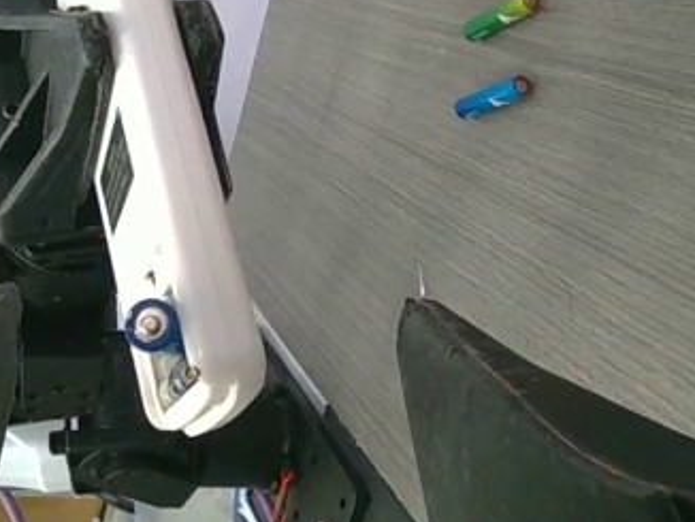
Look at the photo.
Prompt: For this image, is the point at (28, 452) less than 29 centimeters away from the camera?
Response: no

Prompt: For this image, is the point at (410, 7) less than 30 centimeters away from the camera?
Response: no

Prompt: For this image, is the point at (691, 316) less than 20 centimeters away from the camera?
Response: no

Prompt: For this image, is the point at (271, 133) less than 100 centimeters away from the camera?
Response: yes

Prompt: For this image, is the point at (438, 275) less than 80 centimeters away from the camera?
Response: yes

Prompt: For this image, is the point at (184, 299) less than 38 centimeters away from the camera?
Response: yes

